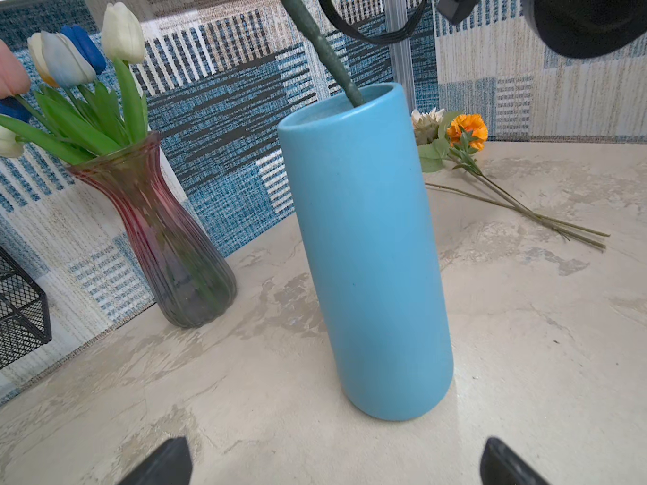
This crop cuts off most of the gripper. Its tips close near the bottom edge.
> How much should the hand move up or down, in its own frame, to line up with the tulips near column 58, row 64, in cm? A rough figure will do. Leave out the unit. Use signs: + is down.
-12
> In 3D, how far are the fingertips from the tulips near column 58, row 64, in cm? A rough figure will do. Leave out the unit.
39
